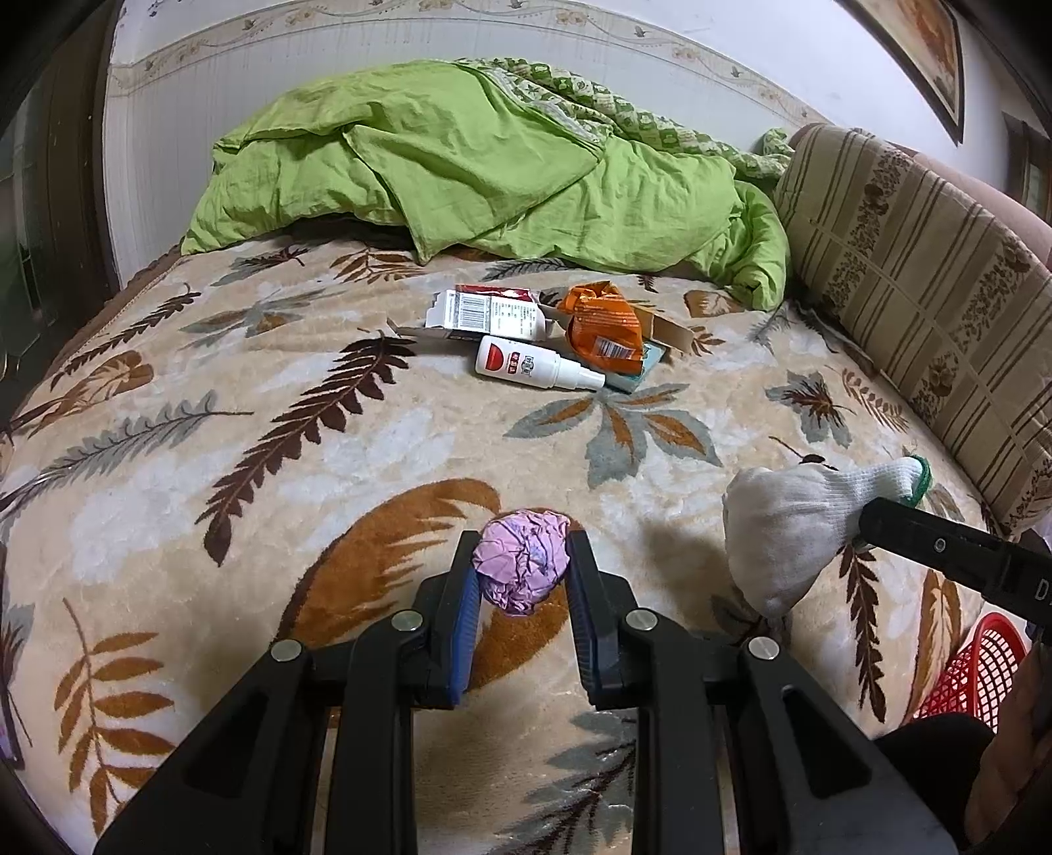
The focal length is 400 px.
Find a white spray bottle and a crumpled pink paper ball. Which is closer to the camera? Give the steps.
White spray bottle: at (536, 366), depth ≈ 29.3 cm
Crumpled pink paper ball: at (522, 565), depth ≈ 10.0 cm
Compare the depths: 10.0 < 29.3
Closer to the camera: crumpled pink paper ball
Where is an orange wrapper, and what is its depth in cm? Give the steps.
Position in the image: (602, 325)
Edges: (569, 345), (638, 318)
Size in pixels = √((638 − 569)² + (345 − 318)²) = 74 px
Physical size ≈ 5.7 cm
Depth = focal length × physical size / size in pixels = 400 × 5.7 / 74 = 30.8 cm
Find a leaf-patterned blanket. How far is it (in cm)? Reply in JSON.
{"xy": [328, 474], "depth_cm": 20.5}
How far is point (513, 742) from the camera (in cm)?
11.8
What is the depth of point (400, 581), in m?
0.165
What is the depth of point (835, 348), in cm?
52.8
